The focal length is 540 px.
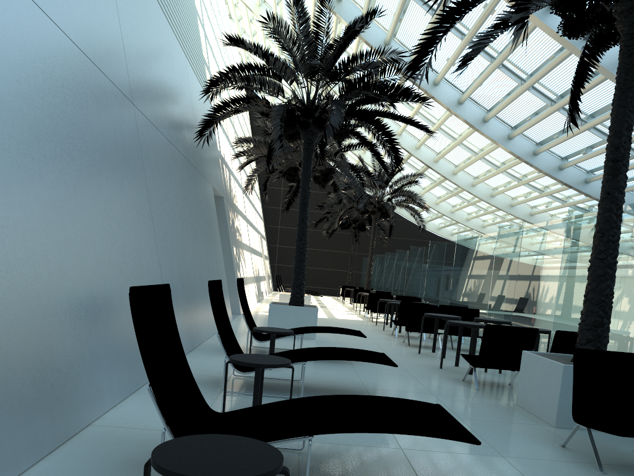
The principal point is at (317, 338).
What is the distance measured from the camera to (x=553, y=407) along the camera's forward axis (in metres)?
5.49

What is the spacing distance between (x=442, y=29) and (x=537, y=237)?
498cm

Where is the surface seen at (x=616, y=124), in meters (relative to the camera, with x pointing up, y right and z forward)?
(2.24, 3.14, 5.66)

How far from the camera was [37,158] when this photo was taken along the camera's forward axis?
3.89 m

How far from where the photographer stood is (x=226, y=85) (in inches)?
381

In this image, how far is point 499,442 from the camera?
15.5 ft

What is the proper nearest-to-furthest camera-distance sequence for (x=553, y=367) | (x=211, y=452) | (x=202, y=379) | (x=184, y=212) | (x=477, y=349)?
(x=211, y=452) < (x=553, y=367) < (x=202, y=379) < (x=184, y=212) < (x=477, y=349)

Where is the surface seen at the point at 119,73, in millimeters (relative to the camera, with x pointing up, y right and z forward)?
(3095, -2305, 6308)

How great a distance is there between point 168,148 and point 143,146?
61.0 inches

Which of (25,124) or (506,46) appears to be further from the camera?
(506,46)

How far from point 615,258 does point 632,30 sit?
2312 mm

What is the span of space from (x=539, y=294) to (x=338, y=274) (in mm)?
26420

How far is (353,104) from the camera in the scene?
426 inches

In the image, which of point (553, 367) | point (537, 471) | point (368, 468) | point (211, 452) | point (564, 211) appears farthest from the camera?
point (564, 211)

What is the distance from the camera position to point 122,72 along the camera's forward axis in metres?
6.42

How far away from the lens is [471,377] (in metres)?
8.05

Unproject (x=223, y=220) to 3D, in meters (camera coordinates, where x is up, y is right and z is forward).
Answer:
(3.25, -2.60, 14.95)

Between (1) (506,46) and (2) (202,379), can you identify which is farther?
(1) (506,46)

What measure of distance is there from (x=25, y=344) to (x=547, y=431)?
180 inches

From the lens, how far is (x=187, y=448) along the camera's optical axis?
7.67ft

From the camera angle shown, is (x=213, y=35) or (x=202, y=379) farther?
(x=213, y=35)

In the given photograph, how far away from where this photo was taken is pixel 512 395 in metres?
6.97

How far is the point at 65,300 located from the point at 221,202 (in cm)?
1140
